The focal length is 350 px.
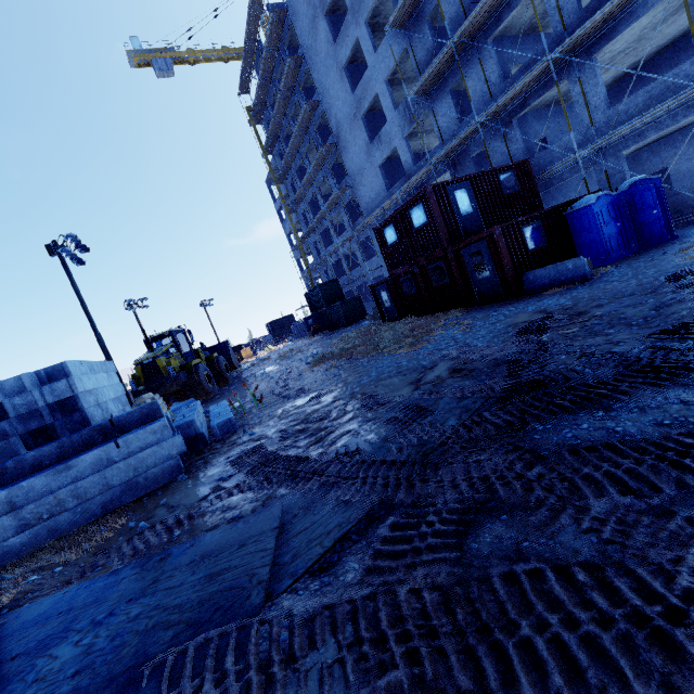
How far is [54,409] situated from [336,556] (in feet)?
24.4

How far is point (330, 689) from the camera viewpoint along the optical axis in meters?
1.89

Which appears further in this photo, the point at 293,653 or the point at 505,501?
the point at 505,501

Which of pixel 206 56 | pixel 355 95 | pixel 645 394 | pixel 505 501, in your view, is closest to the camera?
pixel 505 501

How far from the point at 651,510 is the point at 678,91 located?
17.5 meters

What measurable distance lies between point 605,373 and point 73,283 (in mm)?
24948

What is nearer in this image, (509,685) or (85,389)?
(509,685)

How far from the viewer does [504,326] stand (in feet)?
28.5

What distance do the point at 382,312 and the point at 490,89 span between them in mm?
12979

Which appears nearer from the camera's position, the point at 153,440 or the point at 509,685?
the point at 509,685

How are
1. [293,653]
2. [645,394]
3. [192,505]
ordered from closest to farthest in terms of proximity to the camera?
[293,653] < [645,394] < [192,505]

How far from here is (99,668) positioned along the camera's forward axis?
8.62ft

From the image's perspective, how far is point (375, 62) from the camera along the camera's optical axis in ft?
80.3

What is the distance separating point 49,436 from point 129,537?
401cm

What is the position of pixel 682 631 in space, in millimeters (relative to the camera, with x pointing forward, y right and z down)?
(1579, 1527, 1295)

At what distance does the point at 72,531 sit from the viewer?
19.7 ft

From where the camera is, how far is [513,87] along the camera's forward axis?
15.6 metres

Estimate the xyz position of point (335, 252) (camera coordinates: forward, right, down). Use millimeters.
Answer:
(40344, -1324, -11031)

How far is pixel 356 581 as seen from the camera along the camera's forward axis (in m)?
2.67

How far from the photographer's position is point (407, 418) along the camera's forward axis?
17.4ft

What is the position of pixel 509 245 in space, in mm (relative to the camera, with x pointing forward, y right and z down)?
(11977, 5595, -3499)

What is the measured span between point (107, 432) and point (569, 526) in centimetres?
774

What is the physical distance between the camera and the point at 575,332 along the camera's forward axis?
6.66 meters
